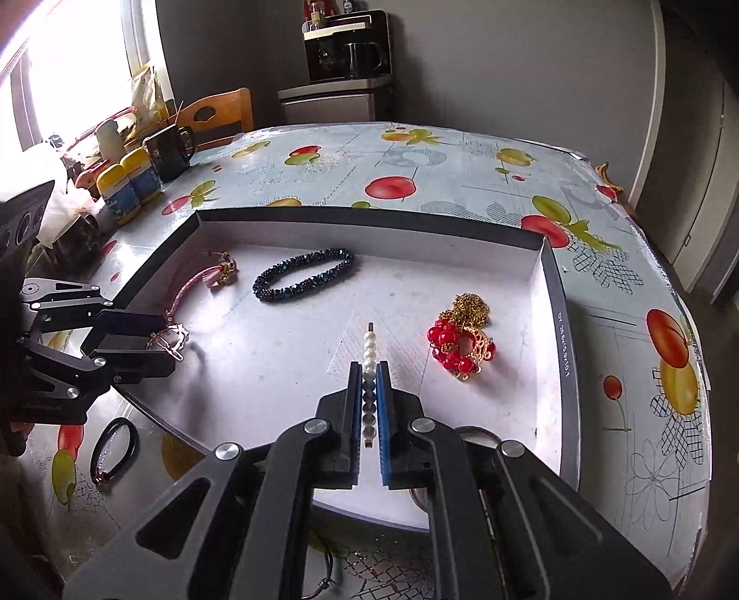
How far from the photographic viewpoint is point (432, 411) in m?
0.13

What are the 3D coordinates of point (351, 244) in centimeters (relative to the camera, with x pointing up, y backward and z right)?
(4.3, -20.5, -1.1)

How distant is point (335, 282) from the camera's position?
0.630ft

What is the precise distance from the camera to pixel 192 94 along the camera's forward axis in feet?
2.52

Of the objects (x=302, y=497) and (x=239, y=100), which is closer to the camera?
(x=302, y=497)

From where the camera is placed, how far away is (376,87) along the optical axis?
83.9 cm

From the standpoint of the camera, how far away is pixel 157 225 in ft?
1.04

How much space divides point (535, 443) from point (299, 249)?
209mm

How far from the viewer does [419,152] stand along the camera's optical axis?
1.179ft

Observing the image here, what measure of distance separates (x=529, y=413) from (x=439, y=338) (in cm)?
6.3

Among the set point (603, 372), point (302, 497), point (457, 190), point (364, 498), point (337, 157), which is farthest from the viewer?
point (337, 157)

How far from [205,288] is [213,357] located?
0.07 m

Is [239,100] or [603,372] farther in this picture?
[239,100]

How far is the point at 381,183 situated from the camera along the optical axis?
11.71 inches

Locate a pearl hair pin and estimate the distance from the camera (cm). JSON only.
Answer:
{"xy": [369, 351], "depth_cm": 13.6}

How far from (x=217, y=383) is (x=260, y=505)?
12.1 centimetres

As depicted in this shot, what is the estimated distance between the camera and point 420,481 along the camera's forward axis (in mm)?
66

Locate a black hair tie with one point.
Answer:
(113, 450)

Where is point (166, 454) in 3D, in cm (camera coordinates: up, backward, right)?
(-8.9, -11.9, -11.7)
